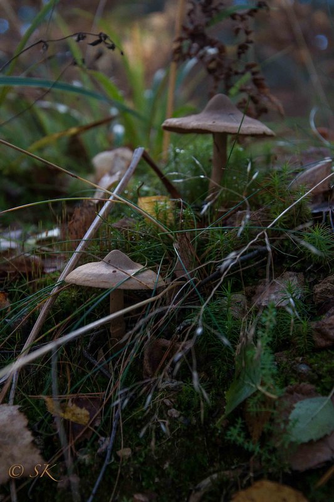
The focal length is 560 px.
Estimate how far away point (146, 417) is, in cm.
21.9
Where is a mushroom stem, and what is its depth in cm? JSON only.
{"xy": [119, 320], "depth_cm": 24.1}
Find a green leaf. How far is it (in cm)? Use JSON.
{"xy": [244, 380], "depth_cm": 21.0}
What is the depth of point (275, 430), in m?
0.199
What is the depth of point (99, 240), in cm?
28.5
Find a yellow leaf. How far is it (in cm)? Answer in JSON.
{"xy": [68, 412], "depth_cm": 22.0}
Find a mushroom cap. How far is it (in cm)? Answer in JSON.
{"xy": [217, 120], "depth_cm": 28.8}
